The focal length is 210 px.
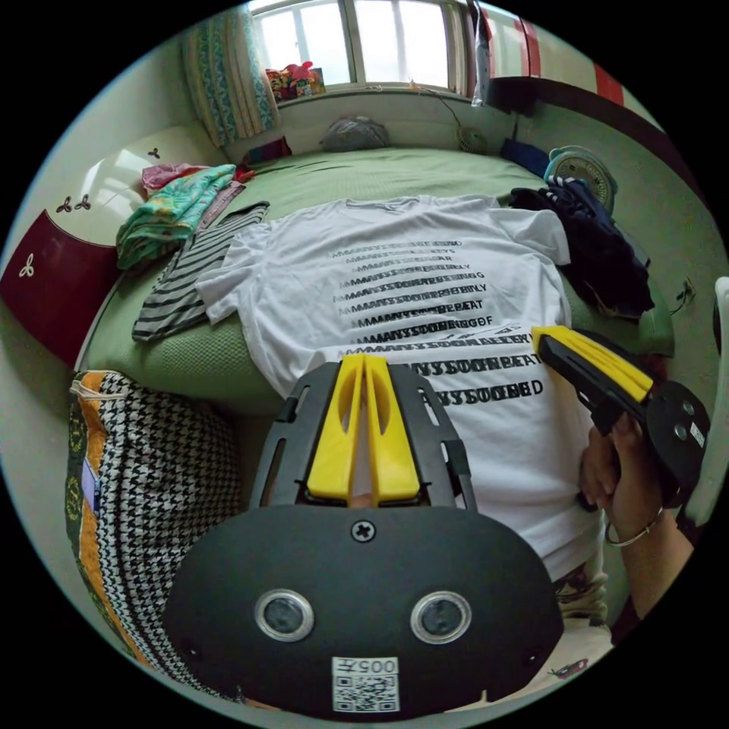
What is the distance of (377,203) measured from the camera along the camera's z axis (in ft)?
1.416

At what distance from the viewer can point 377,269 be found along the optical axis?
0.329m

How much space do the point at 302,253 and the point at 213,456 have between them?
1.950 feet

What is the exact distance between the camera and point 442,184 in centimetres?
49.5

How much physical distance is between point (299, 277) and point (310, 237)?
0.394 ft

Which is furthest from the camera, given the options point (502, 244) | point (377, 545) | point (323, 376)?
point (502, 244)

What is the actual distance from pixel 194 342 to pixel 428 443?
0.414 metres

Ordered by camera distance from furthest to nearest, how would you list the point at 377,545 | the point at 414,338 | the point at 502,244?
the point at 502,244 > the point at 414,338 > the point at 377,545

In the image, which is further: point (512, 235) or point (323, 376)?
point (512, 235)

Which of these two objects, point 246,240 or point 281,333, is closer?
point 281,333

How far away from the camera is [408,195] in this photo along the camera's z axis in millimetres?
463

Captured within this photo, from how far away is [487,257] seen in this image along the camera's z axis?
322mm

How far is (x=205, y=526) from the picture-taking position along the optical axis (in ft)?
1.334

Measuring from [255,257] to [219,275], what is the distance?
83 mm

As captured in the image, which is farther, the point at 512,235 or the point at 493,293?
the point at 512,235

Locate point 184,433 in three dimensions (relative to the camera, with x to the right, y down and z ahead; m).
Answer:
(-0.483, 0.170, 0.422)

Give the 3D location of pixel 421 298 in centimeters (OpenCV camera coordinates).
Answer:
(8.1, -10.4, 29.8)

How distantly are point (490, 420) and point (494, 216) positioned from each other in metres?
0.494

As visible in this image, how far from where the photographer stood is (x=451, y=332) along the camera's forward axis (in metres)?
0.277

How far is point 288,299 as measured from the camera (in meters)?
0.322

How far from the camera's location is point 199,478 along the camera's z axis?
1.404 ft

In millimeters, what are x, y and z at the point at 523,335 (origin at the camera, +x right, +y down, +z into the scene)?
(164, -36, 185)

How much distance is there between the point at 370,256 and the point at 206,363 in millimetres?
342
